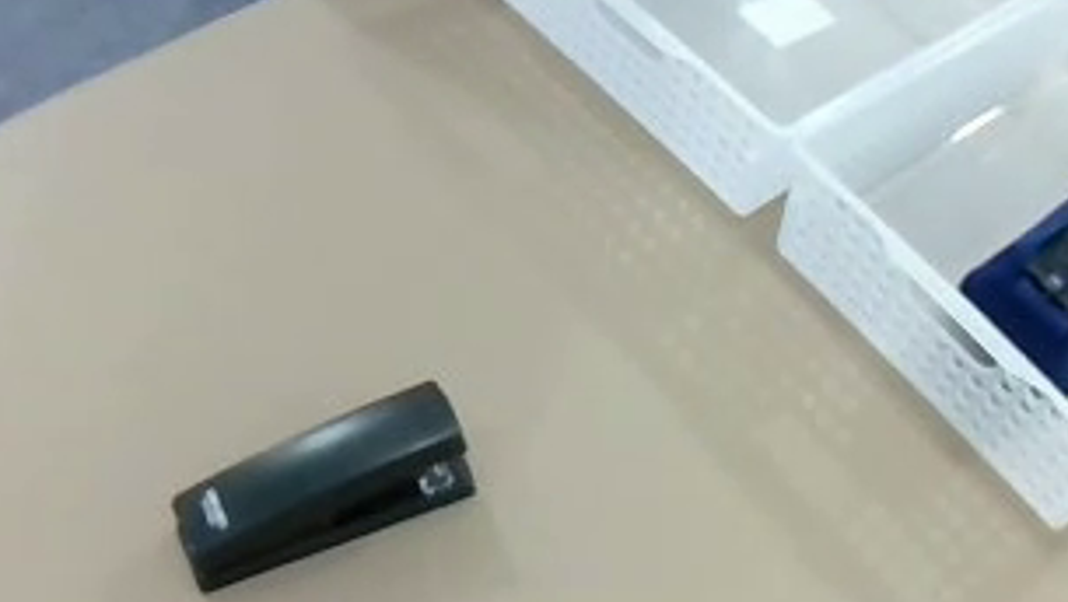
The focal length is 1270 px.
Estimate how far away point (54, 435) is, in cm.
52.1
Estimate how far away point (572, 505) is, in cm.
52.9
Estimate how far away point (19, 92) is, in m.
1.832
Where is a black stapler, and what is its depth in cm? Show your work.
Pixel: (372, 467)
Opposite edges: (182, 545), (461, 433)
Size in the image = √((461 - 182)² + (545 - 433)²) = 301 px
Real size ≈ 11.5 cm
Distance = focal length × real size / size in the image = 1270 × 11.5 / 301 = 48.5 cm
